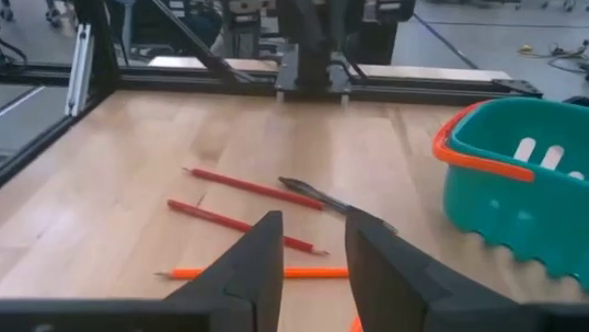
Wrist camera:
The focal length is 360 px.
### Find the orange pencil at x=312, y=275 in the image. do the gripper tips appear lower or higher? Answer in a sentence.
The gripper tips are higher in the image.

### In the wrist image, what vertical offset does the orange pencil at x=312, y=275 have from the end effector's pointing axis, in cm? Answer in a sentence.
The up/down move of the end effector in its own frame that lines it up with the orange pencil at x=312, y=275 is 12.9 centimeters down.

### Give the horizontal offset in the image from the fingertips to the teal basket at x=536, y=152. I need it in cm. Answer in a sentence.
To line the gripper up with the teal basket, it needs to move 26.2 centimeters to the right.

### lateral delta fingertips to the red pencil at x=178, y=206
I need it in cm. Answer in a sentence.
The left-right offset of the red pencil at x=178, y=206 with respect to the end effector is 11.9 centimeters to the left.

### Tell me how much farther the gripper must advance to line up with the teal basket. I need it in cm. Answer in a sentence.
The teal basket lies ahead of the gripper tips, along the gripper axis, by 27.0 centimeters.

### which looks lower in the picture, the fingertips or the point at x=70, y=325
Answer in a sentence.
In the picture, the point at x=70, y=325 appears lower than the fingertips.

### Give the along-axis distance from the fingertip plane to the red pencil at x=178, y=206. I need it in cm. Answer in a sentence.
To be level with the red pencil at x=178, y=206, the gripper must still advance 24.1 centimeters.

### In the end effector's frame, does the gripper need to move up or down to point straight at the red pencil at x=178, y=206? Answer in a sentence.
In the gripper's own frame, the vertical direction toward the red pencil at x=178, y=206 is down.

